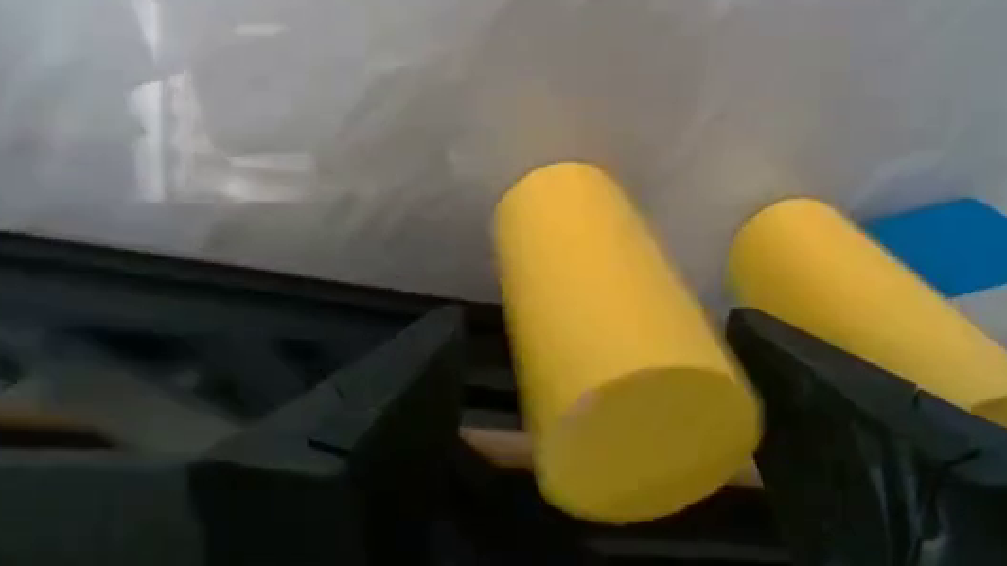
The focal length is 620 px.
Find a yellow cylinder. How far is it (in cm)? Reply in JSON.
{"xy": [621, 349], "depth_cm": 8.2}
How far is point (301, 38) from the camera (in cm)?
10.7
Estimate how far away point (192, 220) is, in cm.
12.1
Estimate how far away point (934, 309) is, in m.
0.10
